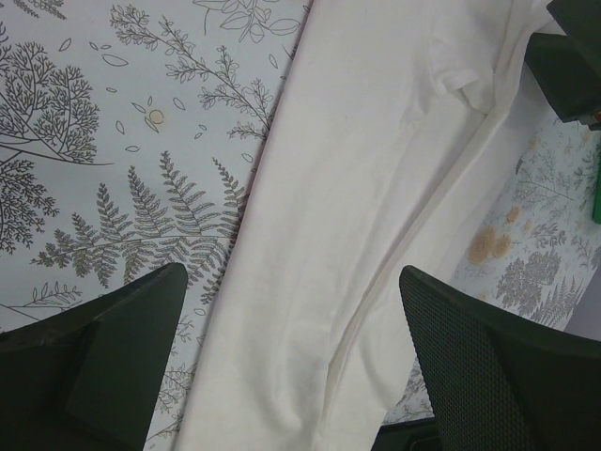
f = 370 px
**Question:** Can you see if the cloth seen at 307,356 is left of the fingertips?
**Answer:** No

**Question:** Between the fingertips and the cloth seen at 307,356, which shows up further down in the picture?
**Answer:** The cloth seen at 307,356

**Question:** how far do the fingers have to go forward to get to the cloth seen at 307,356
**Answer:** About 3.7 centimetres

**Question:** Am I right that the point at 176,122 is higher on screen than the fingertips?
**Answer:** Yes

